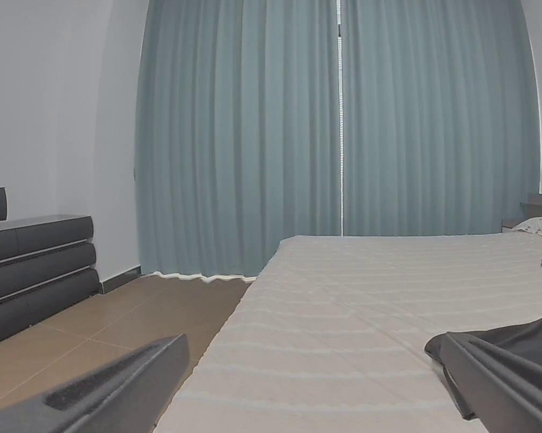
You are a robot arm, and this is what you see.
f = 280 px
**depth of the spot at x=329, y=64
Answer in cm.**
about 181.7cm

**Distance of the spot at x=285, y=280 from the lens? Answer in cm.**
about 89.0cm

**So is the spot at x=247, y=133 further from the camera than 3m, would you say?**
no

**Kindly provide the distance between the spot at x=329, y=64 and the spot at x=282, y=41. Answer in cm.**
about 40.8cm

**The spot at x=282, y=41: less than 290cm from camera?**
yes

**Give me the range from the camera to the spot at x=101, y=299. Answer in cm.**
about 171.7cm

